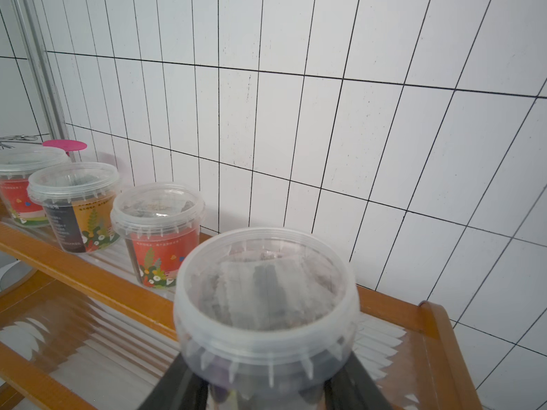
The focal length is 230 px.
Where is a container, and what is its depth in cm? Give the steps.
Location: (75, 190)
Endpoints: (73, 163), (73, 252)
Size in the image = 252 − 163 = 89 px
Actual size ≈ 8.3 cm
Depth = focal length × actual size / size in the image = 230 × 8.3 / 89 = 21.4 cm
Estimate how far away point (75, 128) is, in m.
0.645
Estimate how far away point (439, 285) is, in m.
0.383
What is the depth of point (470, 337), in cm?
39.1
